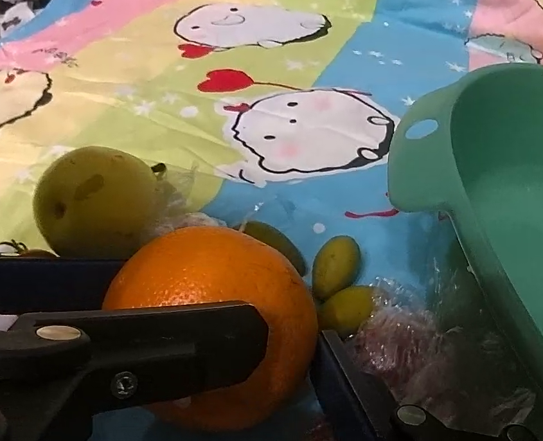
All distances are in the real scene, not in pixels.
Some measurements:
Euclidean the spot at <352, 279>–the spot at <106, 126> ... 19.6 centimetres
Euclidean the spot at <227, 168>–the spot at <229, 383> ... 15.2 centimetres
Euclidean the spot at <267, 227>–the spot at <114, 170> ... 6.8 centimetres
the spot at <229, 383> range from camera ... 8.3 centimetres
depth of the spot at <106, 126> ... 25.4 centimetres
